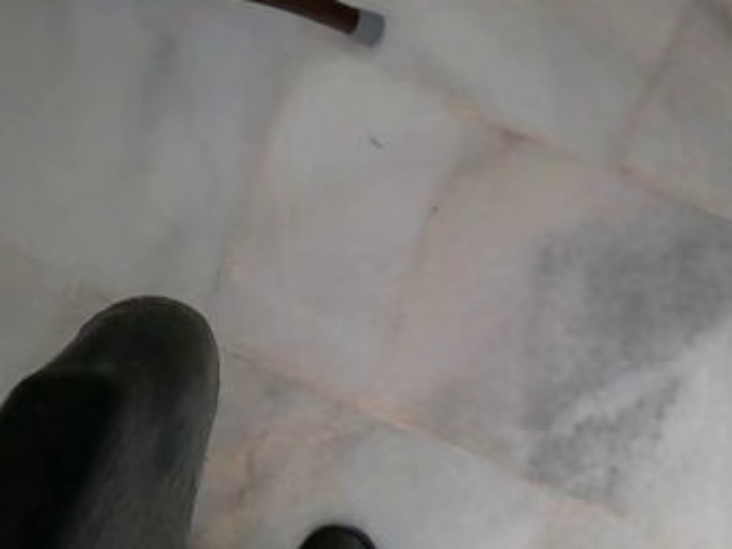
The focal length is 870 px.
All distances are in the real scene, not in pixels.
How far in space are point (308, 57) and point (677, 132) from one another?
1.008ft

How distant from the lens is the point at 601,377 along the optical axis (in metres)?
0.659

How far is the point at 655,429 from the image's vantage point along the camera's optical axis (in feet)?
2.125

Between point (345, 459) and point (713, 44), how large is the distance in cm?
45.3

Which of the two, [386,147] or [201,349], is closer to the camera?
[201,349]

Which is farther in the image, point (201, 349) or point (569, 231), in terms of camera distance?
point (569, 231)

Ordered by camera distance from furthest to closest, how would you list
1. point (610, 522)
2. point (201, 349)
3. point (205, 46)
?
1. point (205, 46)
2. point (610, 522)
3. point (201, 349)

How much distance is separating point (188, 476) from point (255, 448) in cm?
58.4

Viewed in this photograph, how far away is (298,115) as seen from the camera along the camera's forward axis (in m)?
0.721

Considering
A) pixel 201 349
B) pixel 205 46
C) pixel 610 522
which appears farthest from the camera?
pixel 205 46

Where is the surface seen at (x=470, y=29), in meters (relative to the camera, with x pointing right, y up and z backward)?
(0.087, 0.202, -0.727)

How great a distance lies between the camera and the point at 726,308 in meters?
0.664

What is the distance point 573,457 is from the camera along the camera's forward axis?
2.127 ft

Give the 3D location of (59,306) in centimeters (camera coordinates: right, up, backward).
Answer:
(-24.4, -2.7, -70.3)

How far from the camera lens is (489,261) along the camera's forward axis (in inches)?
26.96

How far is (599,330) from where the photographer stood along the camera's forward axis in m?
0.667

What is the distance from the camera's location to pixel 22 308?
2.315ft

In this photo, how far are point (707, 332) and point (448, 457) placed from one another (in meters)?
0.223

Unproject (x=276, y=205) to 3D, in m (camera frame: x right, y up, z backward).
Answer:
(-0.071, 0.054, -0.707)

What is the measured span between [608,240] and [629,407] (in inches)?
5.25

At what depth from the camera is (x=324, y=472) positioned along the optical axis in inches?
25.99

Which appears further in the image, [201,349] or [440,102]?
[440,102]

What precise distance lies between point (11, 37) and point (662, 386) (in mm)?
615
